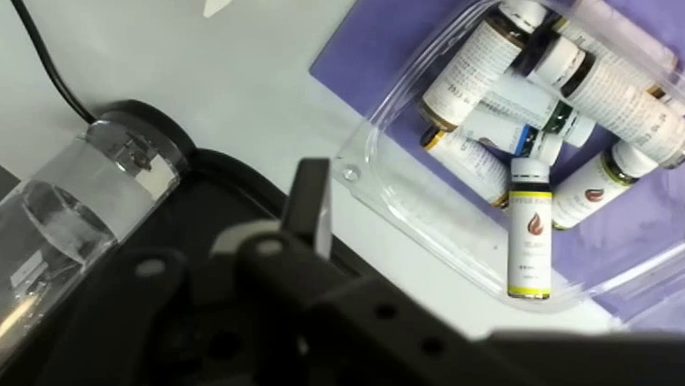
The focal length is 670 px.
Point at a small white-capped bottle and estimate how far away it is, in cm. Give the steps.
Location: (528, 210)
Opposite edges: (529, 298), (530, 158)
Apparent span = √((530 − 529)² + (298 − 158)²) = 140 px
Actual span ≈ 7.7 cm
Distance = focal length × actual span / apparent span = 670 × 7.7 / 140 = 36.9 cm
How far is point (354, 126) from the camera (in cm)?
44.9
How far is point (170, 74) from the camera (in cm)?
49.6
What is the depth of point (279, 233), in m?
0.119
